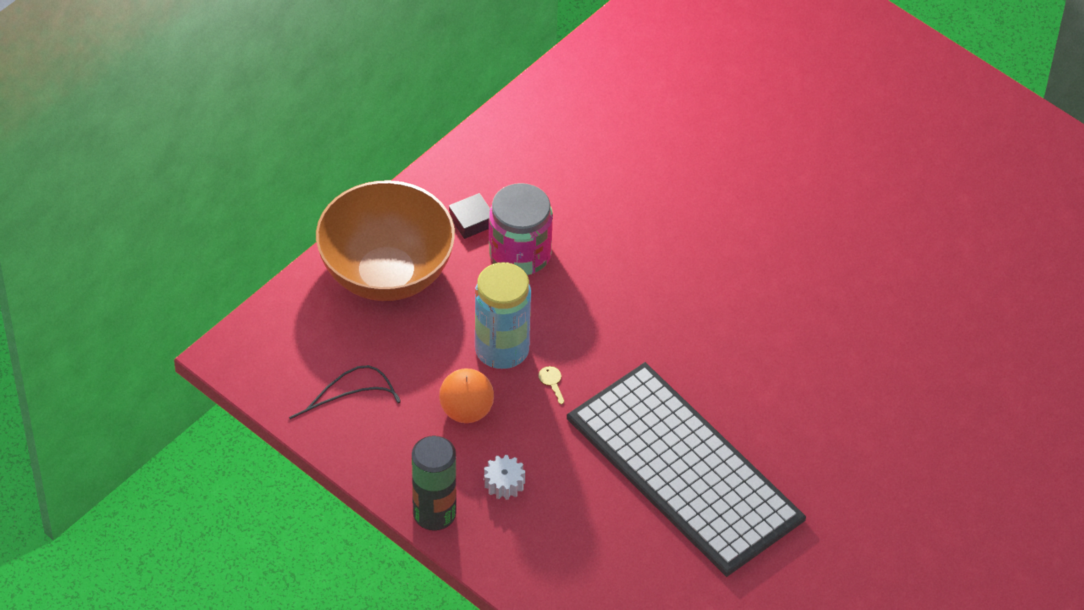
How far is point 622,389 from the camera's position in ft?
12.775

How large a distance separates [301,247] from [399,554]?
49.4cm

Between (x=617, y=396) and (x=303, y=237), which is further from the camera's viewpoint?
(x=303, y=237)

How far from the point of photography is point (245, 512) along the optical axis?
468.6 centimetres

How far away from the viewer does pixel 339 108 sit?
4.586m

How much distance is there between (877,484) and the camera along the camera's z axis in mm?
3835

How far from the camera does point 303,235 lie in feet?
15.487

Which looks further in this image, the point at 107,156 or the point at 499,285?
the point at 107,156

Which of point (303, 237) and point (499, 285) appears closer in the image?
point (499, 285)

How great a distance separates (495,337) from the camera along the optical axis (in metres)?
3.872

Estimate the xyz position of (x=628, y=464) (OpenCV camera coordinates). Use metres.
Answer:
(0.107, 0.197, 3.827)

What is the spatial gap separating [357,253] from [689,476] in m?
0.548

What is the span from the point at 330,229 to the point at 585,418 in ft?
1.404

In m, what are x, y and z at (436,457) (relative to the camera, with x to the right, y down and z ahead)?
(-0.125, 0.181, 3.683)

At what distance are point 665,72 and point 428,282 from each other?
20.61 inches

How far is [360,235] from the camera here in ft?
13.245

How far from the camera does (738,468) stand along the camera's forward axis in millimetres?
3828
